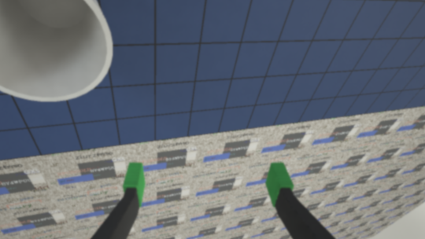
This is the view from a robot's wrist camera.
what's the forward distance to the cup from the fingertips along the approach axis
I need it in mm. 74 millimetres
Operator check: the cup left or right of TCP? left
